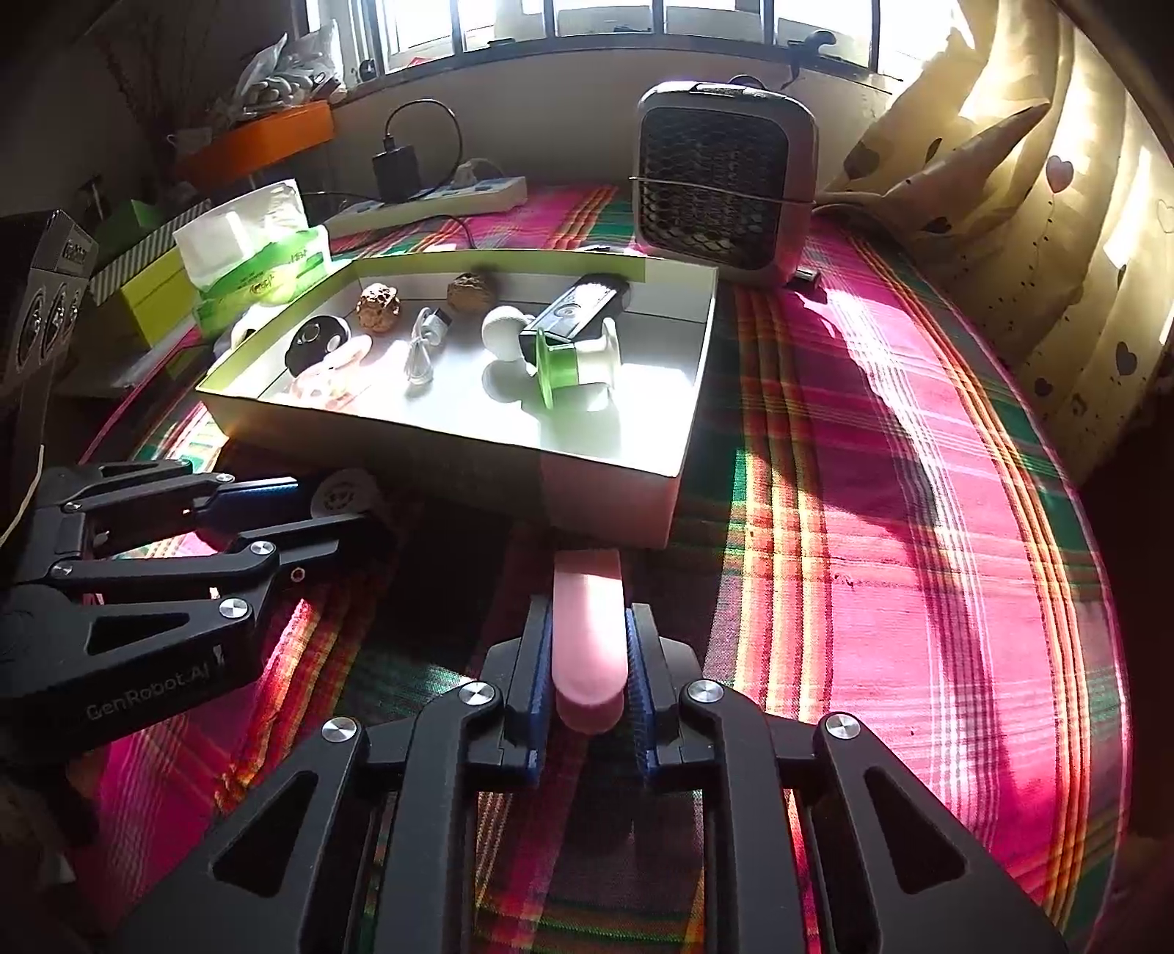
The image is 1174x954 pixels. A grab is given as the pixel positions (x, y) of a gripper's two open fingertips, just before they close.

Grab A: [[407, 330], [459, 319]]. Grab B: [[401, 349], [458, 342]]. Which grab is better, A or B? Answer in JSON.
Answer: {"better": "B", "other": "blocked"}

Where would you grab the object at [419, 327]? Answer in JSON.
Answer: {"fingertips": [[404, 354], [459, 340]]}

